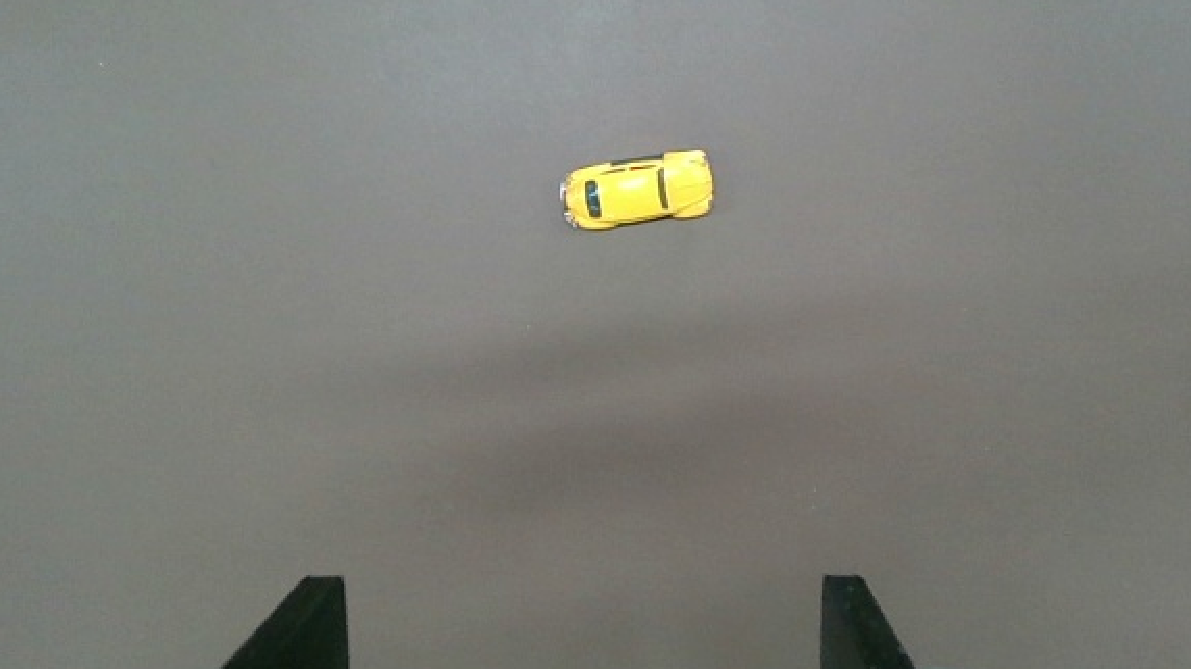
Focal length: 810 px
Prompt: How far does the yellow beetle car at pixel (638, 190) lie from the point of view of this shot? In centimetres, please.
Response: Approximately 56.8 cm.

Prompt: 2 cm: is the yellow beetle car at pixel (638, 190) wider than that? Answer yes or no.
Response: Yes.

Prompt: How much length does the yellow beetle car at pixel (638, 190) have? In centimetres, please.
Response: Approximately 11.1 cm.

